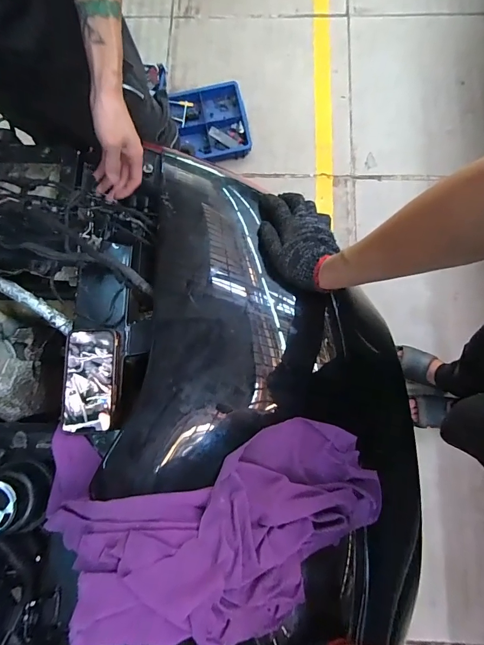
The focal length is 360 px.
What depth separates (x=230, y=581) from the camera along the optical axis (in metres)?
0.404

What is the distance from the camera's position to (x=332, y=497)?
45.5 centimetres

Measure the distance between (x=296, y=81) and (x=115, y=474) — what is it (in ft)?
5.910

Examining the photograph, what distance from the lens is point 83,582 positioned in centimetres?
36.6

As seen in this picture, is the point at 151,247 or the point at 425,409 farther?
the point at 425,409

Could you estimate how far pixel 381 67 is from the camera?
5.144 ft

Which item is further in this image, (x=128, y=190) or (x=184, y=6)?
(x=184, y=6)

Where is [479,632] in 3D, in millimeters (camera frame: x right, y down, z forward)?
(749, 979, 1178)

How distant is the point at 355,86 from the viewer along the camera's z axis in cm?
156.3

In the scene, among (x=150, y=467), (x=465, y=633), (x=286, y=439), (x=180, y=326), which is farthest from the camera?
(x=465, y=633)

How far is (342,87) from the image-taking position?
61.76 inches

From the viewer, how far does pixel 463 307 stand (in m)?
1.159

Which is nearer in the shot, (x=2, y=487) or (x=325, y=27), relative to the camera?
(x=2, y=487)

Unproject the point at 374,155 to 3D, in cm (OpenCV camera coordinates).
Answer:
(55.4, -69.8, 149.6)

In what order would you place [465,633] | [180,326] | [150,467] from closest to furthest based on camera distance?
[150,467], [180,326], [465,633]

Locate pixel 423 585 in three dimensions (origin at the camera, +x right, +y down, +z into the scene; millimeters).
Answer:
(618, 897, 1267)

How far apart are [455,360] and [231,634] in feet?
3.654

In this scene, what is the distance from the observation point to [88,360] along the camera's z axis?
527 mm

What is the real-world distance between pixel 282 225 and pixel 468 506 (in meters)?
1.357

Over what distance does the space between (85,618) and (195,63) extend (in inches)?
72.84

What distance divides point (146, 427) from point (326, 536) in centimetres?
25.9

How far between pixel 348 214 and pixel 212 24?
110.4 cm

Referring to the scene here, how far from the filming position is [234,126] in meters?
1.503
